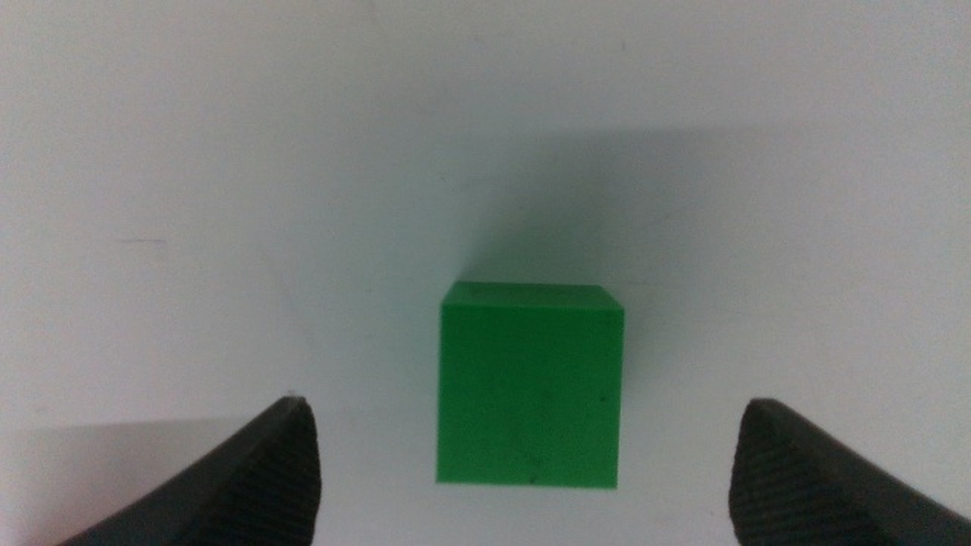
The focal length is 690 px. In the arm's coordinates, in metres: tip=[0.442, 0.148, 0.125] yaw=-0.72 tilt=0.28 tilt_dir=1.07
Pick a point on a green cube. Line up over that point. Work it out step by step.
Green cube: at (531, 334)
Where the gripper would land: (526, 372)
Error right in the picture ~ 0.001 m
Error up in the picture ~ 0.010 m
Picture right, in the arm's axes = (cos(yaw), sin(yaw)) = (cos(-0.72), sin(-0.72)) = (0.752, -0.659)
Picture up, in the arm's axes = (-sin(yaw), cos(yaw)) = (0.659, 0.752)
Move = error right * picture right + error up * picture up = 0.001 * (0.752, -0.659) + 0.010 * (0.659, 0.752) = (0.007, 0.007) m
Goal = tip + move = (0.442, 0.148) + (0.007, 0.007) = (0.449, 0.155) m
Distance to move = sqrt(0.007**2 + 0.007**2) = 0.010 m
Lined up to begin with (within 0.02 m)? 0.010 < 0.02, so yes
